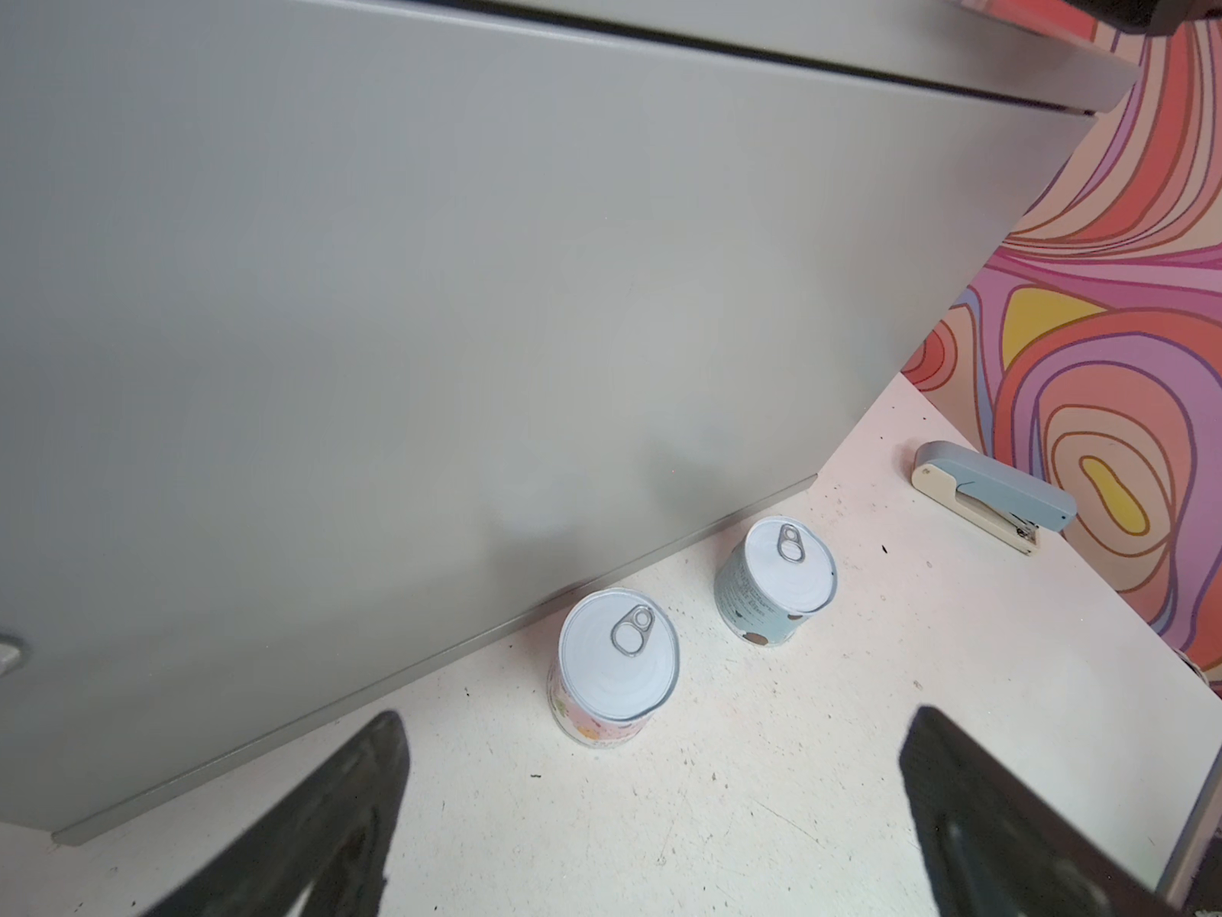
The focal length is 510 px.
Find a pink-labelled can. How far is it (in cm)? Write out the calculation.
Position in the image: (616, 663)
Opposite edges: (557, 653), (675, 685)
Size in pixels = √((675 − 557)² + (685 − 653)²) = 122 px
True size ≈ 7.2 cm
Distance = focal length × true size / size in pixels = 510 × 7.2 / 122 = 30.1 cm
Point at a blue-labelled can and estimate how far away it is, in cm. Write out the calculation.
Position in the image: (780, 571)
Opposite edges: (732, 630), (816, 536)
Size in pixels = √((816 − 732)² + (630 − 536)²) = 126 px
True size ≈ 9.3 cm
Distance = focal length × true size / size in pixels = 510 × 9.3 / 126 = 37.6 cm
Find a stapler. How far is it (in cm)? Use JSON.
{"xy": [1009, 501], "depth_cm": 52.9}
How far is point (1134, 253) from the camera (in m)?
0.526
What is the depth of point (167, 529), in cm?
14.6
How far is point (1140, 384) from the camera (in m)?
0.546
